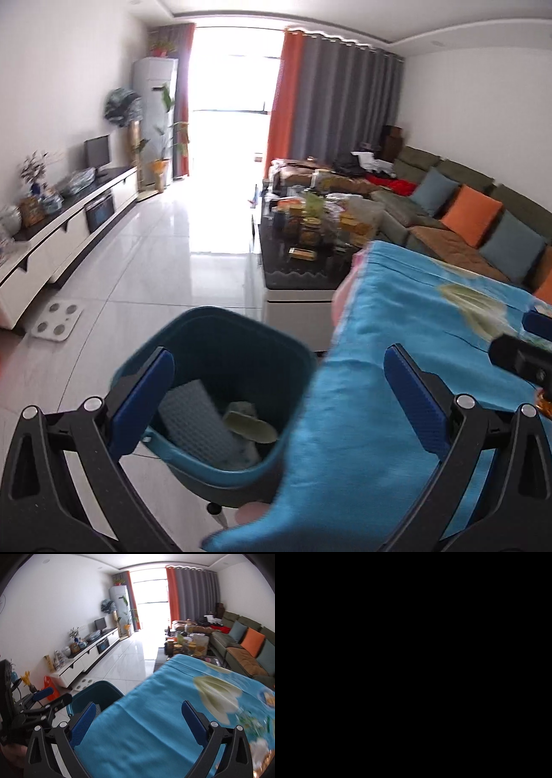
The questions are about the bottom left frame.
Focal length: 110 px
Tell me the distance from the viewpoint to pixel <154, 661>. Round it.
183 centimeters
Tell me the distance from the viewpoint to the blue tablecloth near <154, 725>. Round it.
19 centimeters
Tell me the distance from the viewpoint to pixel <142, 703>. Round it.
24 centimeters
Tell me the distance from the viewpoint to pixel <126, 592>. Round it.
273 centimeters
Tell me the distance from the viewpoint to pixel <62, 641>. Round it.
153 centimeters
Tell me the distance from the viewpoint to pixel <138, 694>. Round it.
26 centimeters
